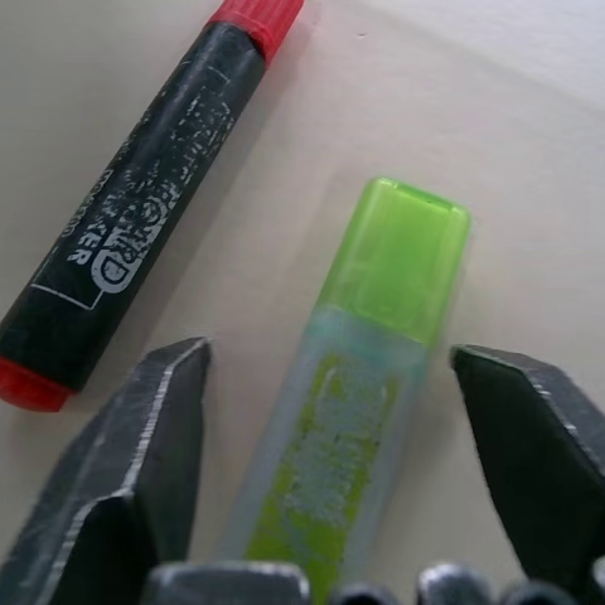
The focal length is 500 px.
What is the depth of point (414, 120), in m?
0.127
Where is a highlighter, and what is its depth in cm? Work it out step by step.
Position in the image: (357, 415)
Endpoints: (291, 367), (410, 414)
Span in the image = √((410 − 291)² + (414 − 367)²) = 128 px
Actual span ≈ 2.5 cm
Depth = focal length × actual span / span in the image = 500 × 2.5 / 128 = 9.8 cm
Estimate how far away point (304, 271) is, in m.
0.111
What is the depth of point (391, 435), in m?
0.093
